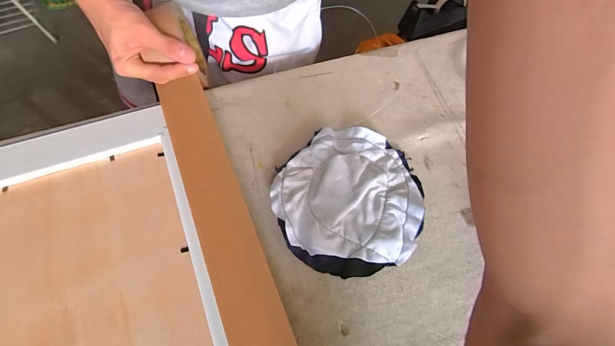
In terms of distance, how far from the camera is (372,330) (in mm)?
294

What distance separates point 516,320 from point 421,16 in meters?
1.024

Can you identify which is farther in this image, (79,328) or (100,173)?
(100,173)

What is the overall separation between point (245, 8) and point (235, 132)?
0.149 meters

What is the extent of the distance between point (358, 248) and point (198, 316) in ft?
0.495

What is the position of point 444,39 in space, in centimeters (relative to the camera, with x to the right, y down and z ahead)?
(20.2, -19.8, 50.7)

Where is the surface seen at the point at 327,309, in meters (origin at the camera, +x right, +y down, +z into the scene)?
(0.017, 0.119, 0.300)

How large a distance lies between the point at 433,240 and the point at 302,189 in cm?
13.8

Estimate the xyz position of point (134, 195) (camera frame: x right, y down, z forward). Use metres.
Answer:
(-0.167, 0.022, 0.320)

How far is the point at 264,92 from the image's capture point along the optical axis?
0.419 meters

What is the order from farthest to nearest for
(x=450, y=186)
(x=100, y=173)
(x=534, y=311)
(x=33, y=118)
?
1. (x=33, y=118)
2. (x=450, y=186)
3. (x=100, y=173)
4. (x=534, y=311)

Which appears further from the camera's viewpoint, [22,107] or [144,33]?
[22,107]

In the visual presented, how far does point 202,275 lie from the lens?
28.1 cm

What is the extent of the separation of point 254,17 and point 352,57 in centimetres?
14.5

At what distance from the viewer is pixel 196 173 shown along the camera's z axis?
1.074ft

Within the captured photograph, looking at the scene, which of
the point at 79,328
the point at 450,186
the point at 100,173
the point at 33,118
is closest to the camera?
the point at 79,328

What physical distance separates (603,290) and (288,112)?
344 mm

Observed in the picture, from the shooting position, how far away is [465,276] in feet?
1.067

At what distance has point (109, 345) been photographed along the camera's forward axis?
258 millimetres

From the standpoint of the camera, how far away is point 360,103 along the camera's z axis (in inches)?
16.73

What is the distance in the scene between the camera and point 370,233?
32.6cm

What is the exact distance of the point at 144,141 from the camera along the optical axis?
0.349 m

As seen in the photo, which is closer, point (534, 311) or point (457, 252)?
point (534, 311)
